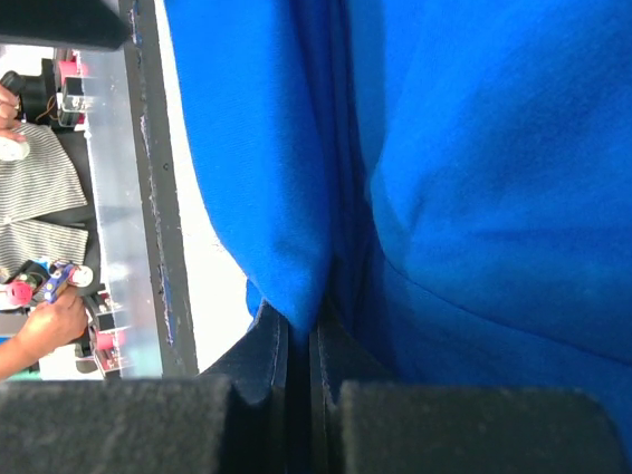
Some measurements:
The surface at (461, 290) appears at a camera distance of 3.9 inches.
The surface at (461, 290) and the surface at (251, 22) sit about 3.5 inches from each other.
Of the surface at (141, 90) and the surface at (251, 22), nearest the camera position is the surface at (251, 22).
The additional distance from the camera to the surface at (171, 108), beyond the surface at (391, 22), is 7.8 inches.
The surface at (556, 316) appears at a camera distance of 3.3 inches.
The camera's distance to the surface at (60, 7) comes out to 5.8 inches.
